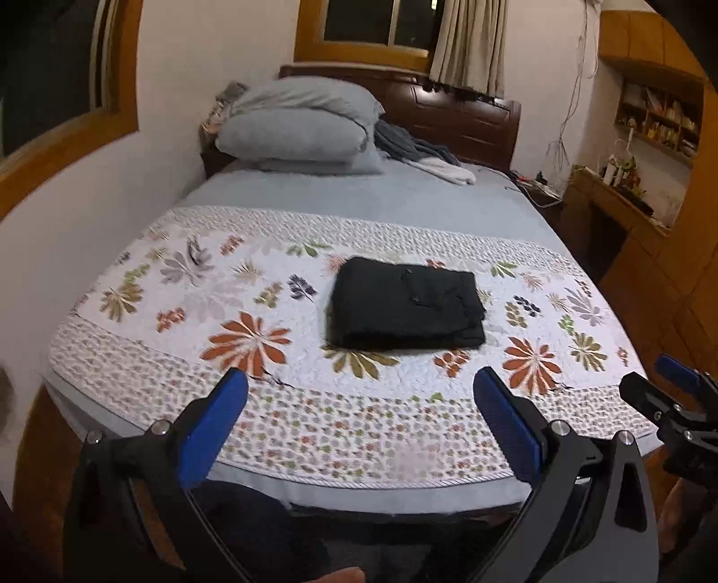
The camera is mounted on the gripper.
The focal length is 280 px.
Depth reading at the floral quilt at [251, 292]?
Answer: 24.1 inches
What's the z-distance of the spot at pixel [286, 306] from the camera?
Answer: 23.4 inches
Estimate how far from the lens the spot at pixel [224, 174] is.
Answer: 46.3 inches
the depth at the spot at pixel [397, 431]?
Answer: 16.6 inches
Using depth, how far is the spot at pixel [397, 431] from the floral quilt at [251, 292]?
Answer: 17.3 inches
